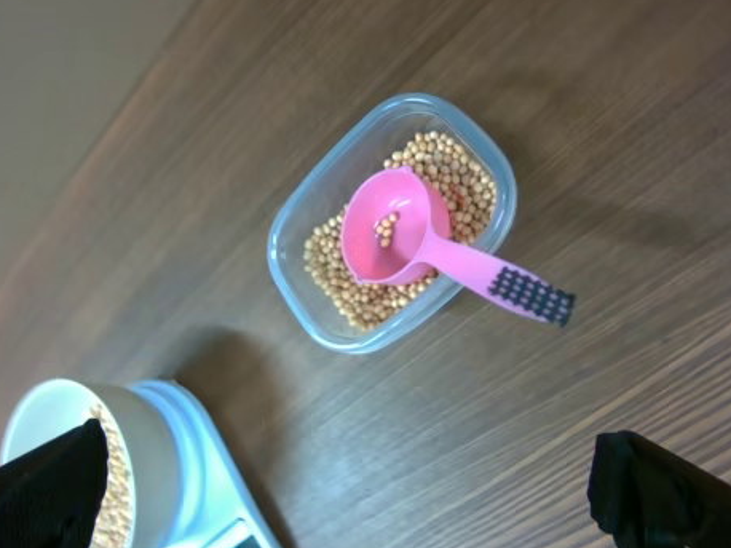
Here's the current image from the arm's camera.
Input: What's the approach-axis offset to the pink plastic scoop from the fingertips, in centimetres? Number only.
Output: 26.3
Input: Homework: in the wrist camera image, how far above or below the gripper axis is the bowl located at (414, 112), in centimetres? Number only. Count up as positive.
Output: +2.4
Input: Please say whether the bowl located at (414, 112) lies to the right of the robot's hand. Write 1 for yes and 0 for no.
Output: 1
